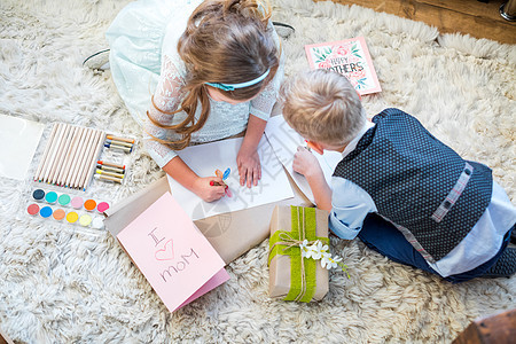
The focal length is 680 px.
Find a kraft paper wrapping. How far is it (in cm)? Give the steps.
Position in the image: (212, 228)
Opposite edges: (104, 212), (309, 205)
Apparent span = √((309 - 104)² + (212 - 205)²) = 205 px
Real span ≈ 53.2 cm
Depth = focal length × real span / apparent span = 680 × 53.2 / 205 = 176.5 cm
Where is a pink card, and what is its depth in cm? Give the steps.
Position in the image: (172, 253)
Opposite edges: (142, 212), (203, 292)
Apparent span = √((203 - 142)² + (292 - 212)²) = 101 px
Real span ≈ 25.3 cm
Depth = focal length × real span / apparent span = 680 × 25.3 / 101 = 170.3 cm
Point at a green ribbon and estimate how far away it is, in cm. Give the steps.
Position in the image: (295, 252)
Opposite edges: (296, 206), (299, 301)
Apparent span = √((299 - 296)² + (301 - 206)²) = 95 px
Real span ≈ 23.2 cm
Depth = focal length × real span / apparent span = 680 × 23.2 / 95 = 166.1 cm
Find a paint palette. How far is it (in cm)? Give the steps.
Position in the image: (67, 208)
Opposite edges: (31, 202), (102, 216)
Apparent span = √((102 - 31)² + (216 - 202)²) = 72 px
Real span ≈ 19.1 cm
Depth = focal length × real span / apparent span = 680 × 19.1 / 72 = 180.4 cm
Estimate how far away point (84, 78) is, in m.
1.949
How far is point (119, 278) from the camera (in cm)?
174.1
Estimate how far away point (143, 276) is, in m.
1.743
